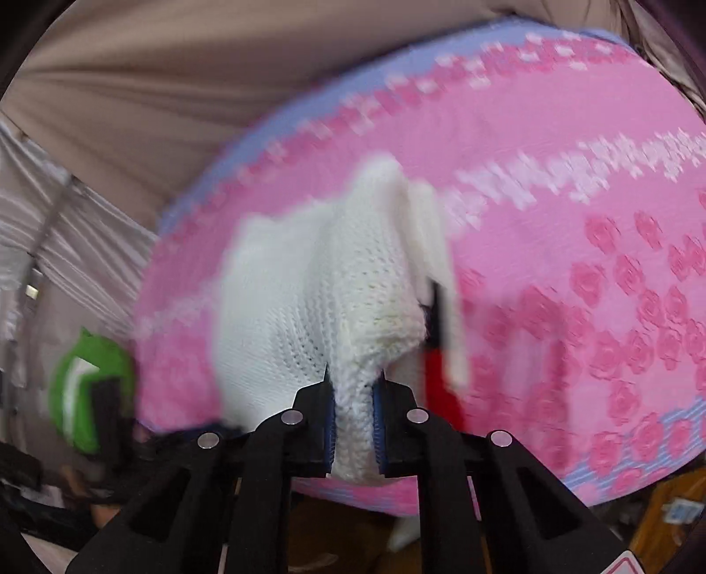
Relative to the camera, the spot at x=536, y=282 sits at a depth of 7 inches.
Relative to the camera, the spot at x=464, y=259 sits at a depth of 8 inches.
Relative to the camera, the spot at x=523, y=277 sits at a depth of 7 inches.
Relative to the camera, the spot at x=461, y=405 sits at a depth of 7 inches.
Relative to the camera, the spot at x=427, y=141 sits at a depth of 11 inches.
